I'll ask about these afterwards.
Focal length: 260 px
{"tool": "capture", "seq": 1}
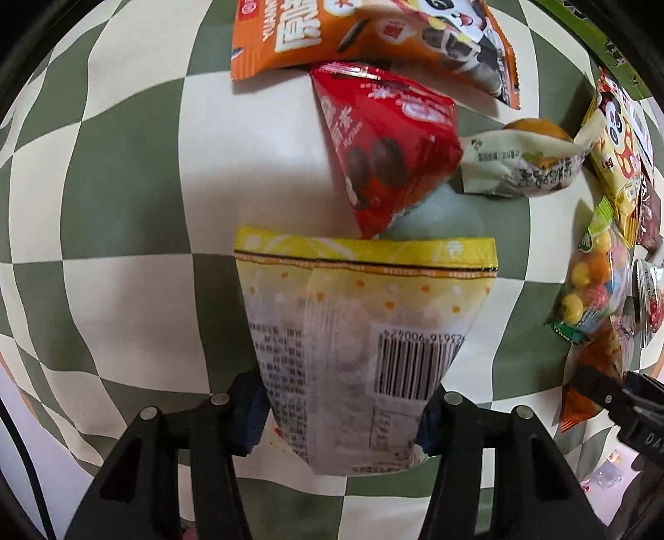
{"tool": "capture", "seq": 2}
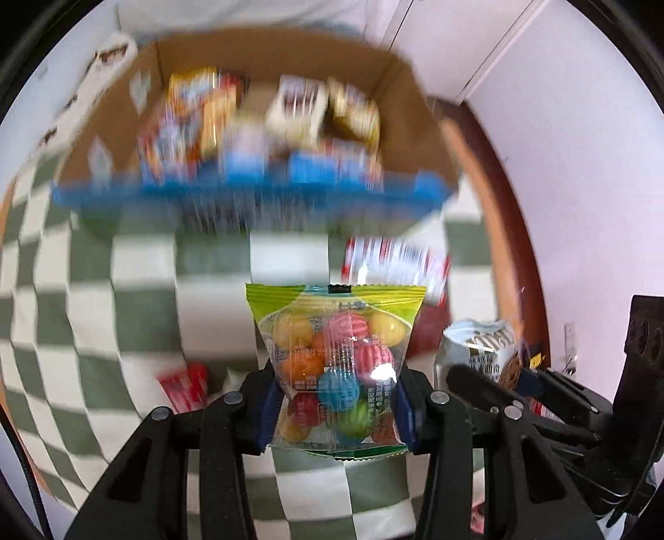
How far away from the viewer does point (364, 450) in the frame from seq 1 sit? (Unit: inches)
3.0 inches

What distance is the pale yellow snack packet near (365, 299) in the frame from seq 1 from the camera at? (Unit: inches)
2.8 inches

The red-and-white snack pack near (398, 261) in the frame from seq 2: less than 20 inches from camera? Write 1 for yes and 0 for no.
1

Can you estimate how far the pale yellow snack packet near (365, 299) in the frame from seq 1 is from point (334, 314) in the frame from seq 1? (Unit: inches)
0.4 inches

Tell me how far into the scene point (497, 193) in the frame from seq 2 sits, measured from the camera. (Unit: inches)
60.5 inches

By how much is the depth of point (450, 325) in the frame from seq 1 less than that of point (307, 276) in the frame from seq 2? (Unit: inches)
7.9 inches

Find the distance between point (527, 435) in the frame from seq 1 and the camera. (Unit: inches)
1.9 inches

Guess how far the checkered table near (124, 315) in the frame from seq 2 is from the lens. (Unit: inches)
8.0 inches

